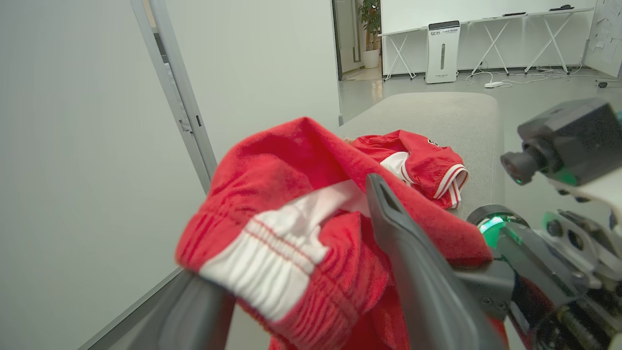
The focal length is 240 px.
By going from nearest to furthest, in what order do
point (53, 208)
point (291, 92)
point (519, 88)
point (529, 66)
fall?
point (53, 208)
point (291, 92)
point (519, 88)
point (529, 66)

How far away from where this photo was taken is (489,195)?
0.43 meters

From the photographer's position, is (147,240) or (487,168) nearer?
(487,168)

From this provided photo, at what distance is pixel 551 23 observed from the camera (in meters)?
2.49

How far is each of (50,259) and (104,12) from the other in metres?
0.56

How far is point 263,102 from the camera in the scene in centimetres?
95.3

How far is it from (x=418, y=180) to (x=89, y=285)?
2.555 ft

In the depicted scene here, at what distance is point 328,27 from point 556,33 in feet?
9.95

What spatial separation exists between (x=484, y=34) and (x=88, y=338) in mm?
4175

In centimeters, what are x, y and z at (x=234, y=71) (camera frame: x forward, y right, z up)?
(82.1, -26.7, 33.8)

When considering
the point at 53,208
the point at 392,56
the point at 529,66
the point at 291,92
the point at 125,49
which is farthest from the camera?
the point at 392,56

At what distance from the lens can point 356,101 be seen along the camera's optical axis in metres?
2.85

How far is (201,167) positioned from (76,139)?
0.32 meters

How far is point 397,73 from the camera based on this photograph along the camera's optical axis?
3737mm

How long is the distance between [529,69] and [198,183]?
3895 mm

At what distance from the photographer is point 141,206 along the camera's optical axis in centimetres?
62.8

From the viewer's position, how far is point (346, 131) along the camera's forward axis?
2.638 ft

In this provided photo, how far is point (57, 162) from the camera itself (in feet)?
1.57

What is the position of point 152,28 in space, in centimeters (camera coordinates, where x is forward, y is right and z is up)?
(59.9, -41.3, 36.5)

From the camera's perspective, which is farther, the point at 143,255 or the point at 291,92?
the point at 291,92

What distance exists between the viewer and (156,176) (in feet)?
2.14

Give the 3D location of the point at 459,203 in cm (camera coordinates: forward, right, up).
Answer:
(38.8, 24.5, -5.9)

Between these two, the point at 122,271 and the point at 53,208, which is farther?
the point at 122,271
